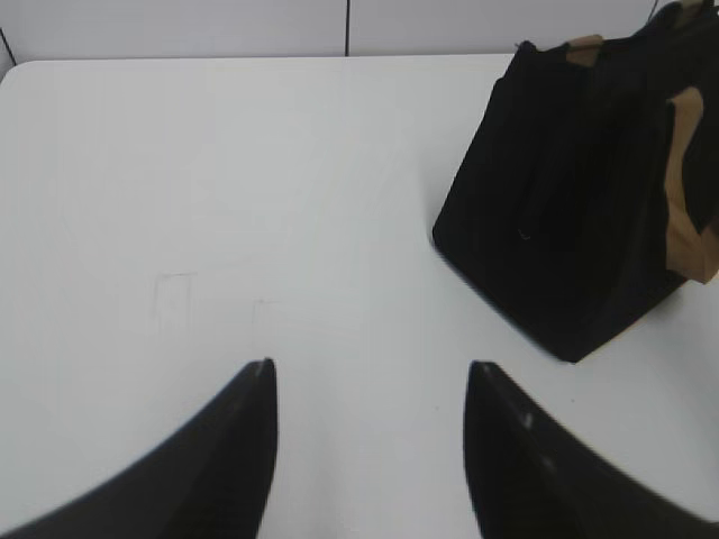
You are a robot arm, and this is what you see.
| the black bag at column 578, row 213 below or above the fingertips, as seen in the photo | above |
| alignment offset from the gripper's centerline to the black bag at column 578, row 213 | right 13.0 cm, down 2.5 cm |
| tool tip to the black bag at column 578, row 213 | 26.6 cm |
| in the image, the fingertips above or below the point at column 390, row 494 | above |
